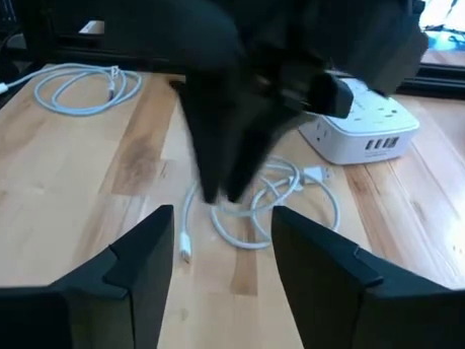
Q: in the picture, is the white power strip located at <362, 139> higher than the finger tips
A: yes
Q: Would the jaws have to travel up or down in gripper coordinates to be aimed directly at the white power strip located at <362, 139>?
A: down
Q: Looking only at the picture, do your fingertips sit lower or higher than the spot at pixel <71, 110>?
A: lower
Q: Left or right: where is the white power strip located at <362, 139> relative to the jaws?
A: right
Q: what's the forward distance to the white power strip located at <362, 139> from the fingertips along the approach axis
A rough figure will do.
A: roughly 0.21 m
